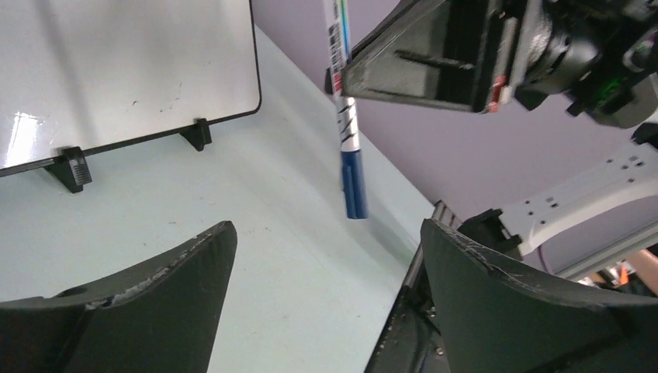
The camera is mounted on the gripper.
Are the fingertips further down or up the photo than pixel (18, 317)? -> up
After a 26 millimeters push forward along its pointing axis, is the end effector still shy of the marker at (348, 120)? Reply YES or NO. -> YES
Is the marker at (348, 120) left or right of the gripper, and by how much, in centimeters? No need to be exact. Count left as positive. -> -1
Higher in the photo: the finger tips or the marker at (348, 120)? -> the marker at (348, 120)
